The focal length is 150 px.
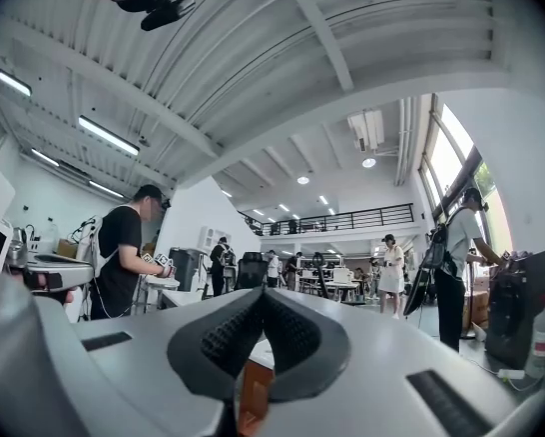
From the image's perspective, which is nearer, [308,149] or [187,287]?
[187,287]

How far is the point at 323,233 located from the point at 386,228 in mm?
2881

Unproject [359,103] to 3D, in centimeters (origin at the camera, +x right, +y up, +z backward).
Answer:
(91.3, 115.8, -120.0)

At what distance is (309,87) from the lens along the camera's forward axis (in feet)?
4.36

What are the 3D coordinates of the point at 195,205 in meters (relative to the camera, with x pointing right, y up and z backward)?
(-2.279, 0.375, -4.109)

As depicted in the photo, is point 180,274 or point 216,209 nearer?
point 180,274

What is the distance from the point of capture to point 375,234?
19.667ft

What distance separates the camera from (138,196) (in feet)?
2.86

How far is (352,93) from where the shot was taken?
1.12 m

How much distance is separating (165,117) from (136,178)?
9.754ft

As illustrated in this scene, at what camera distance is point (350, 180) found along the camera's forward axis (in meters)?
7.07

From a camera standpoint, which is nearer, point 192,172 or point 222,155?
point 222,155

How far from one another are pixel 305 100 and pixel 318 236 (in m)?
6.63

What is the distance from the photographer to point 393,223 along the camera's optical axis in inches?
224.35

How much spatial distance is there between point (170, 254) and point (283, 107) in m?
3.35

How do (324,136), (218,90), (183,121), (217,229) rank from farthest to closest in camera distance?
(324,136) > (217,229) > (183,121) > (218,90)

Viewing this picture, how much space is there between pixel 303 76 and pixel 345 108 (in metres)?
0.56

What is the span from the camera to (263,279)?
8.121 feet

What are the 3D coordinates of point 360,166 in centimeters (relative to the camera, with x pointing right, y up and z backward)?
(442.7, 254.3, -675.3)

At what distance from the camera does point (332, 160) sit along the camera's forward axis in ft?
23.02

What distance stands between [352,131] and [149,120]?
5.83 meters

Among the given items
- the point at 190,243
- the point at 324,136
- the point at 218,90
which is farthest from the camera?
the point at 324,136

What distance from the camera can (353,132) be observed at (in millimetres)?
4573
